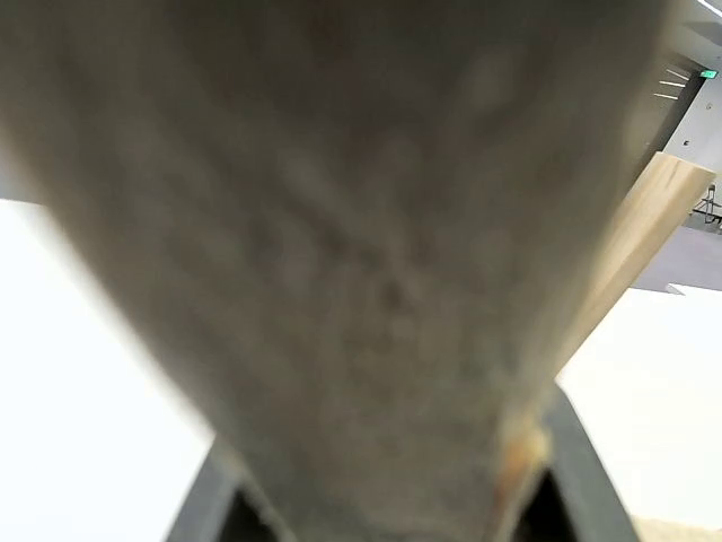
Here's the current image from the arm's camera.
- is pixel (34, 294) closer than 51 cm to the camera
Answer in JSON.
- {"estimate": true}
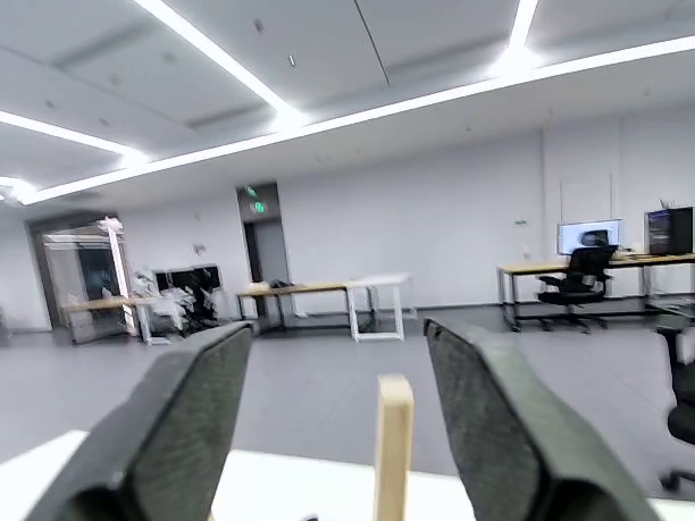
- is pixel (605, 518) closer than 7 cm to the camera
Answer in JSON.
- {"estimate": true}
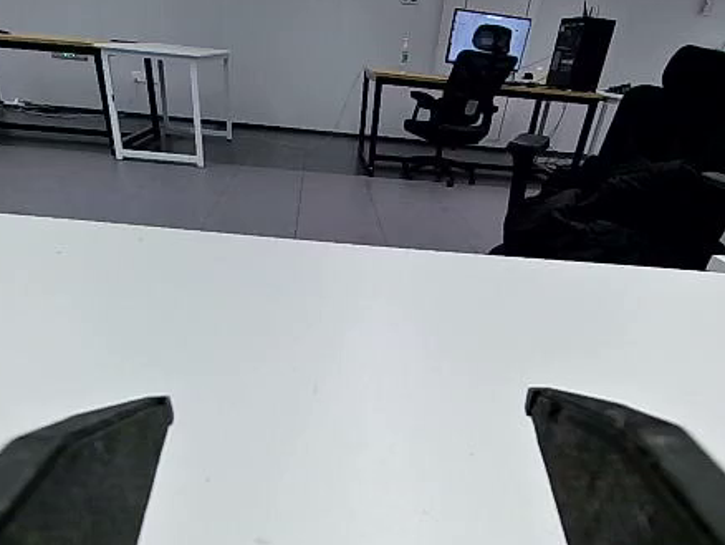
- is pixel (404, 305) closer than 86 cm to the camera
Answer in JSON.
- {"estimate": true}
